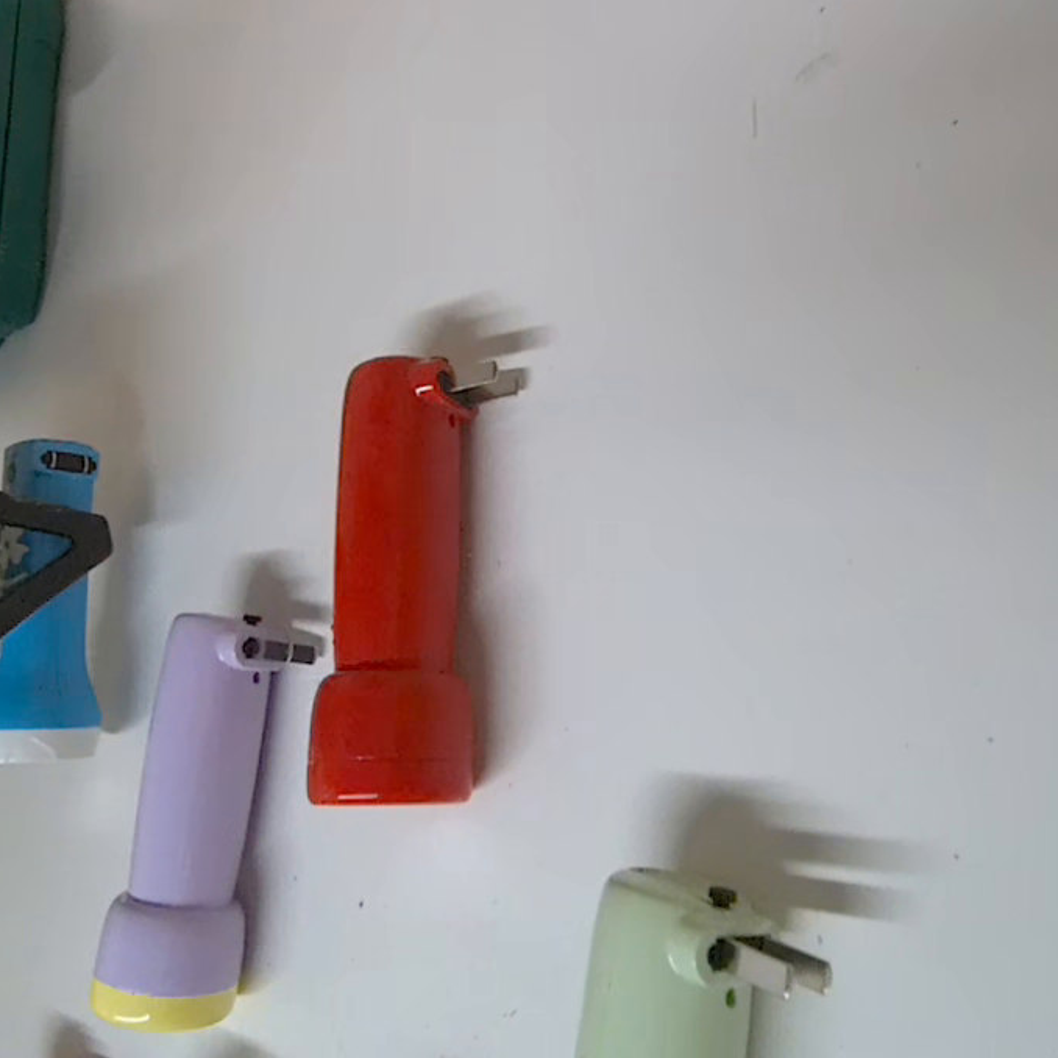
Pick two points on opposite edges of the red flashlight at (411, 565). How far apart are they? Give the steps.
Physical span: about 11.7 cm
Endpoints: (383, 802), (437, 359)
Span in pixels = sqrt((437 - 383)^2 + (802 - 359)^2) = 446 px
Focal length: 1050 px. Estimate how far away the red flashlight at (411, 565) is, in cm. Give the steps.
Distance = focal length * physical span / span in pixels = 1050 * 11.7 / 446 = 27.5 cm
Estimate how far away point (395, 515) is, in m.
0.300
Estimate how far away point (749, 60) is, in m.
0.278
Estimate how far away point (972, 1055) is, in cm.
20.9
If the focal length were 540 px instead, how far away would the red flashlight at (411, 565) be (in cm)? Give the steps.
Distance = focal length * physical span / span in pixels = 540 * 11.7 / 446 = 14.2 cm
